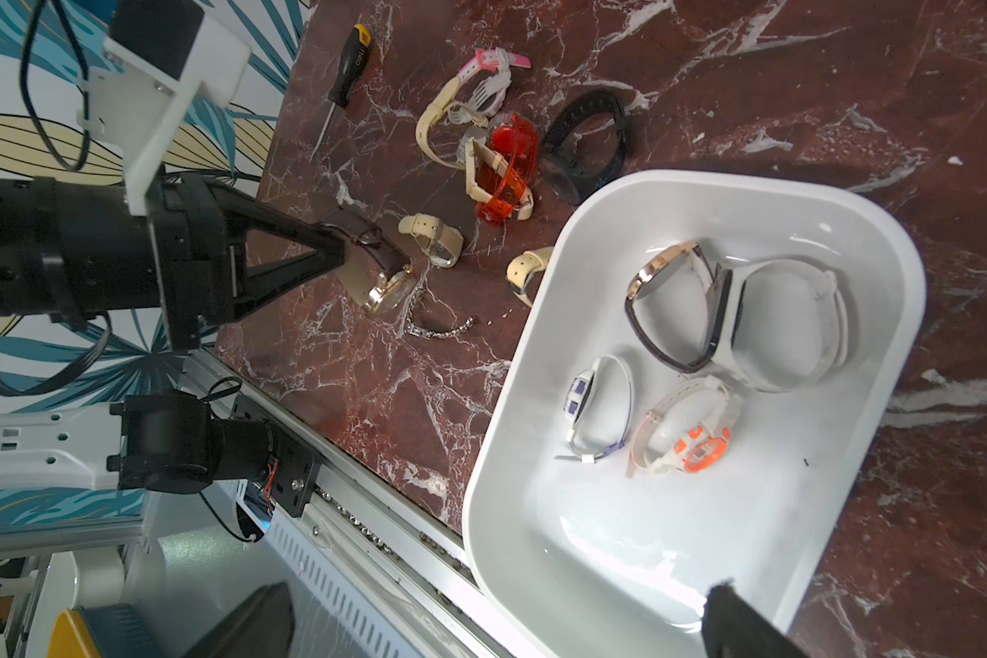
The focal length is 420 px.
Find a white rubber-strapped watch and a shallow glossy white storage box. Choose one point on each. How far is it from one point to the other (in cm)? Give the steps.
White rubber-strapped watch: pixel (702, 443), depth ≈ 22.4 cm
Shallow glossy white storage box: pixel (601, 553), depth ≈ 27.5 cm
Gap in the image plane ≈ 8.5 cm
Depth gap = 27.5 − 22.4 = 5.1 cm
Total distance = √(gap in the image plane² + depth gap²) = √(8.5² + 5.1²) = 9.9 cm
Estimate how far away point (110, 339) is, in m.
0.62
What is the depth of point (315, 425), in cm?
47.4
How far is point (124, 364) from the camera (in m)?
0.64
